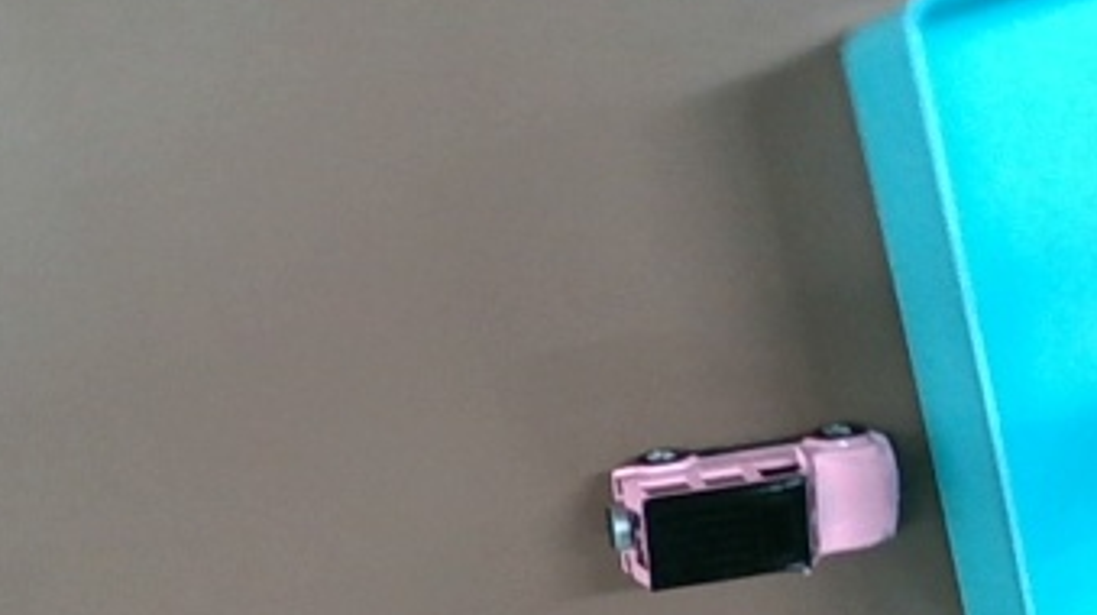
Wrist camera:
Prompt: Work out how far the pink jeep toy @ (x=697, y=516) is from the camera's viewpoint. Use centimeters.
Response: 54.0 centimeters

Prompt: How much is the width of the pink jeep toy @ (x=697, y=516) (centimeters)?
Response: 5.4 centimeters

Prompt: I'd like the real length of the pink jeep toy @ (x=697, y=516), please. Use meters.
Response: 0.130 meters

